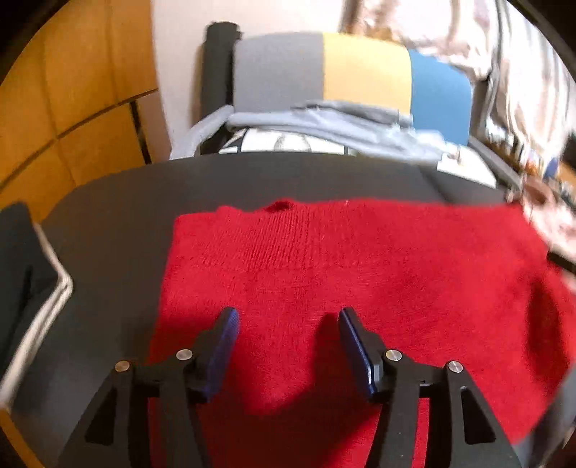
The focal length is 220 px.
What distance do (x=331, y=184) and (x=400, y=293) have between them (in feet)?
0.691

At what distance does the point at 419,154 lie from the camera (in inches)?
22.84

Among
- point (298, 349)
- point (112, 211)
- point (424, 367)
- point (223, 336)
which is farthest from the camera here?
point (112, 211)

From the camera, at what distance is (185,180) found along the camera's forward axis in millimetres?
328

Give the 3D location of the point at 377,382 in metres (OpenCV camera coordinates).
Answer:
(0.033, 0.046, 0.064)

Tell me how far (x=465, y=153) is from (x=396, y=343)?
99.2 centimetres

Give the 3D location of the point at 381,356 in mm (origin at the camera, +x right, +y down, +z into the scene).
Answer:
(37, 41, 74)

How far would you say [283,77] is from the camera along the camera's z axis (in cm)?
70.2

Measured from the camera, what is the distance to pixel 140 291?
188 mm

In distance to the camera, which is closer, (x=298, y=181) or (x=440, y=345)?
(x=440, y=345)

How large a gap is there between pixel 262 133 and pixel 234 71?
0.417 m

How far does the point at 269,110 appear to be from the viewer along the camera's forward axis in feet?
2.600

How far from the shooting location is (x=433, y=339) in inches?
4.22

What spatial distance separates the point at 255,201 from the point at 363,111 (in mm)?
686

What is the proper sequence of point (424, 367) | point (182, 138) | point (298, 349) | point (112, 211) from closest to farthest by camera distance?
point (424, 367), point (298, 349), point (112, 211), point (182, 138)

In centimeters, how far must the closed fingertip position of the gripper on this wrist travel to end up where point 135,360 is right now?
13.9

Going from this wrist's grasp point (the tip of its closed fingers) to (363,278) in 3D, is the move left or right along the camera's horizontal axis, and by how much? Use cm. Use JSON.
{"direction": "right", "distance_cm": 5.4}

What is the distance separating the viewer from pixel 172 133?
3.452ft

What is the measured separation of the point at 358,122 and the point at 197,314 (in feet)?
2.592

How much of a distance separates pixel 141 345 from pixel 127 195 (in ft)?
0.974

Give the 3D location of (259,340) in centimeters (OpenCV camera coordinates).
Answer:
(-1.5, 5.0, 11.8)

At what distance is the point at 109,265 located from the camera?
0.691ft

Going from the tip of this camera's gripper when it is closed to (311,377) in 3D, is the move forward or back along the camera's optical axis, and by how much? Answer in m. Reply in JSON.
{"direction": "back", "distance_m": 0.026}

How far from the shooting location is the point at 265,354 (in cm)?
11.3

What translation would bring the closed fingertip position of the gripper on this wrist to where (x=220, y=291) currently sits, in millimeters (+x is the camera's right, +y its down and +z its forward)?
(-43, -8, 14)

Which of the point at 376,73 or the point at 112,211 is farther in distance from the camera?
the point at 376,73

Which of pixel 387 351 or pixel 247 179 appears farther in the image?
pixel 247 179
